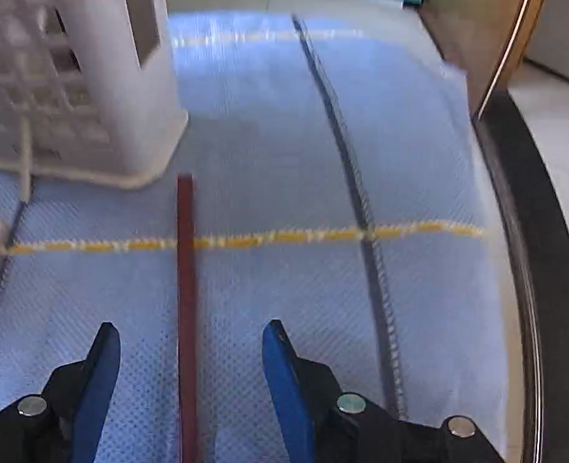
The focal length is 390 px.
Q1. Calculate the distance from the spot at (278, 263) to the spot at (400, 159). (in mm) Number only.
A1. 92

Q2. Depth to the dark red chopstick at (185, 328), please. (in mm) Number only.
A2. 138

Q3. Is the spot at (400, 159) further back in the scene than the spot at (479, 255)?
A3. Yes

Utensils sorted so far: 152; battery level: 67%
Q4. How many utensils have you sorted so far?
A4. 152 utensils

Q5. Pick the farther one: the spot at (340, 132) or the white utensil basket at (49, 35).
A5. spot at (340, 132)

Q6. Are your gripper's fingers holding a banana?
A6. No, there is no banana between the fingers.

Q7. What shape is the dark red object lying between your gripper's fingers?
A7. Long, thin and straight

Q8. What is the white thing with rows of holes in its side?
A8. A plastic basket

